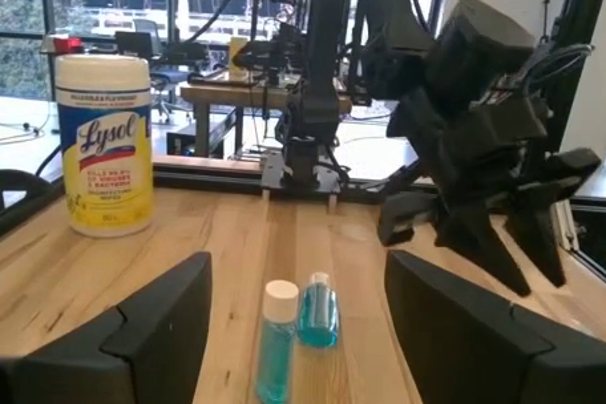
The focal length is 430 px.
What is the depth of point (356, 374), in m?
0.34
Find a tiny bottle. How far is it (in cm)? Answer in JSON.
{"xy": [281, 290], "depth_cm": 28.5}
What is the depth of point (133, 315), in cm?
7.0
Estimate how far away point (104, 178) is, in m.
0.49
